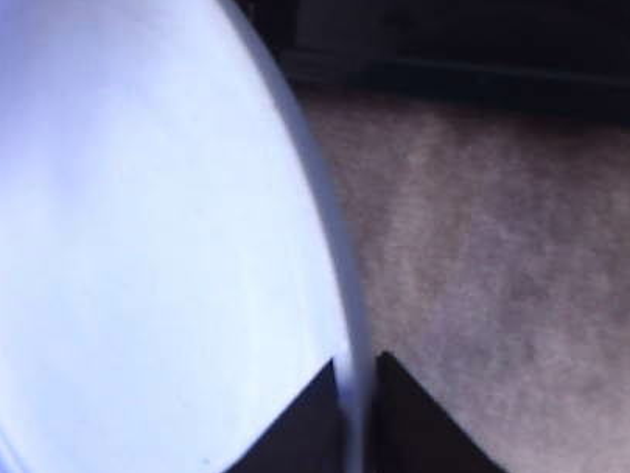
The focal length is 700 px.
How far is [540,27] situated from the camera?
166 millimetres

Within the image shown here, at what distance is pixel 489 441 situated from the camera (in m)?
0.195

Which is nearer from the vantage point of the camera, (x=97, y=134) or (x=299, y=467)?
(x=299, y=467)

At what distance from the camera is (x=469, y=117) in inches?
7.36

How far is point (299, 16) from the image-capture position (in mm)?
222

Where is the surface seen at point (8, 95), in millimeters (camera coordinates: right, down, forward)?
(-79, -37, 186)

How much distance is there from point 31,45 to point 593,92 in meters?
0.134

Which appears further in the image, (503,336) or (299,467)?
(503,336)

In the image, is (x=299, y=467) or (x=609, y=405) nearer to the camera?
(x=299, y=467)

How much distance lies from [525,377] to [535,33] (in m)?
0.089

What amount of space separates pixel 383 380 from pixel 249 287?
4.7 cm

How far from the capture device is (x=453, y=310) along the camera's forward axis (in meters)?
0.198

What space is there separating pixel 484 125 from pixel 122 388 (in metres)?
0.117

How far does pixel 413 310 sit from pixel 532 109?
0.230 feet

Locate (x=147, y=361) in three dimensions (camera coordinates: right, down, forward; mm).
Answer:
(-41, 31, 176)

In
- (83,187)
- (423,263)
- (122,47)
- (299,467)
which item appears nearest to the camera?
(299,467)

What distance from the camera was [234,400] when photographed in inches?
6.11

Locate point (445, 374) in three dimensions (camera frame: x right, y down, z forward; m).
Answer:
(0.038, 0.040, 0.202)

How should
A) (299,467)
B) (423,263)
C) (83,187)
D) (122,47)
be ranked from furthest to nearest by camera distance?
1. (423,263)
2. (83,187)
3. (122,47)
4. (299,467)

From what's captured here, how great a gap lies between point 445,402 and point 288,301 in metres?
0.086

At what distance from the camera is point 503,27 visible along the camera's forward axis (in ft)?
0.568

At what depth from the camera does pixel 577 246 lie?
170 mm

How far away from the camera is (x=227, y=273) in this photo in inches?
5.95
